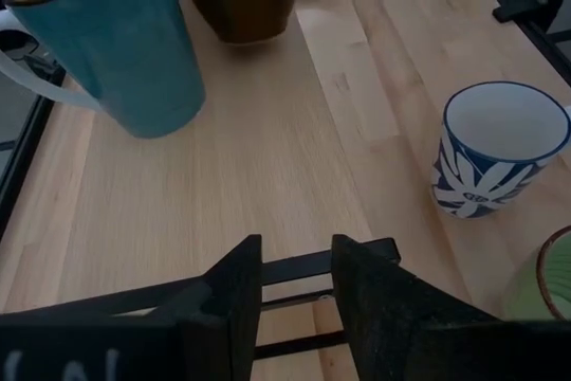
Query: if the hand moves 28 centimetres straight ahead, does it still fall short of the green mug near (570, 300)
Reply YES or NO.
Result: NO
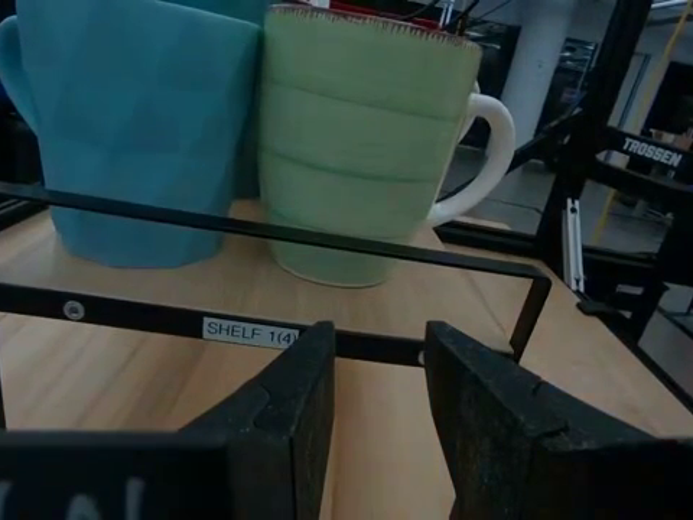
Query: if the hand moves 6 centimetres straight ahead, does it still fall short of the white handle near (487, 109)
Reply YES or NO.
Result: YES
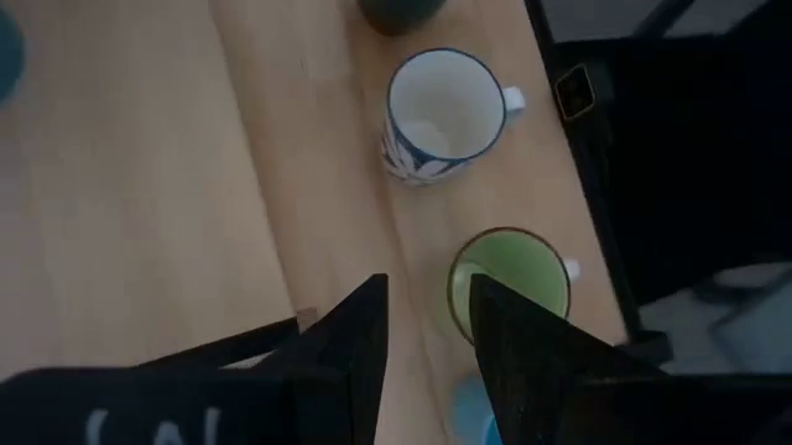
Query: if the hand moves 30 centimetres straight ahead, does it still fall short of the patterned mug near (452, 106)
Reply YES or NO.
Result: NO
